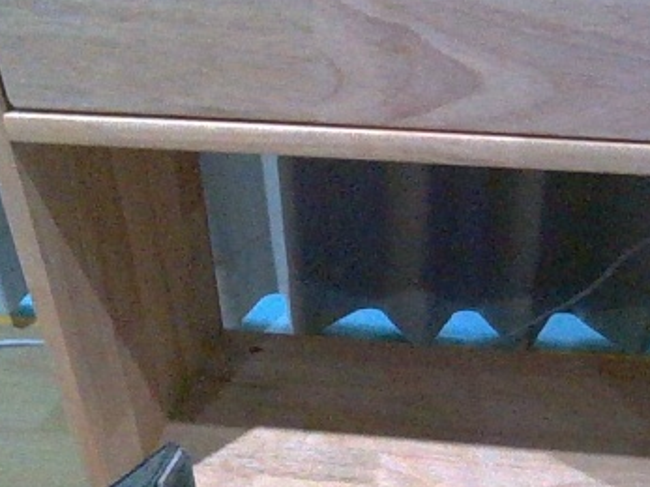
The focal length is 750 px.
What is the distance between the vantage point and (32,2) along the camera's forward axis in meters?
0.439

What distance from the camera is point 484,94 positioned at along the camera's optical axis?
40.5 cm

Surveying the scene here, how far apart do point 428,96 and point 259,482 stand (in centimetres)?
40.2

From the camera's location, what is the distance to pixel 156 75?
0.443m

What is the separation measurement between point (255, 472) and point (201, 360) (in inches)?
6.11

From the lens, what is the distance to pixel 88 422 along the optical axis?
0.571m

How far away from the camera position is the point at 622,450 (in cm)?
66.7

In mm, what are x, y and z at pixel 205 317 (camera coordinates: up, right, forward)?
(-77, -121, 786)

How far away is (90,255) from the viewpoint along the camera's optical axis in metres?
0.562

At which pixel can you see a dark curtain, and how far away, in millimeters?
[441, 244], 855 millimeters

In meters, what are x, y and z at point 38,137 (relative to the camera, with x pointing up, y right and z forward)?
(0.061, -0.168, 0.475)

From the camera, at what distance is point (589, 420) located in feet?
2.336

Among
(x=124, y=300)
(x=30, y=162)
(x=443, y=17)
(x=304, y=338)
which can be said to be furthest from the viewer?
(x=304, y=338)

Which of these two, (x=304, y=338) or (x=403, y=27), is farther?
(x=304, y=338)

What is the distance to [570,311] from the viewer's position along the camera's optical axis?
33.65 inches

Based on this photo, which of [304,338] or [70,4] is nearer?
[70,4]

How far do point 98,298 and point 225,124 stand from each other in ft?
0.669

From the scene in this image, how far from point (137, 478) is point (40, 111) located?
42.3 centimetres
